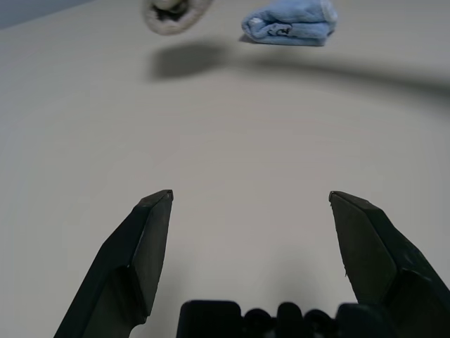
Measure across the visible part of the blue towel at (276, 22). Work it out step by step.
Actual size ≈ 15.6 cm
Edge pixels: (242, 22), (335, 22)
Size in the image = 335 - 242 = 93 px
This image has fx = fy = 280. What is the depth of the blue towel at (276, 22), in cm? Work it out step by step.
Distance = focal length · actual size / size in the image = 280 · 15.6 / 93 = 47.0 cm
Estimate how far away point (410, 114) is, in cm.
29.9
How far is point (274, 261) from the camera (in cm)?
19.0
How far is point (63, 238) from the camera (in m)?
0.220
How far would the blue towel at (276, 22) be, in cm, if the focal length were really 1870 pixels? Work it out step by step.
Distance = focal length · actual size / size in the image = 1870 · 15.6 / 93 = 313.7 cm
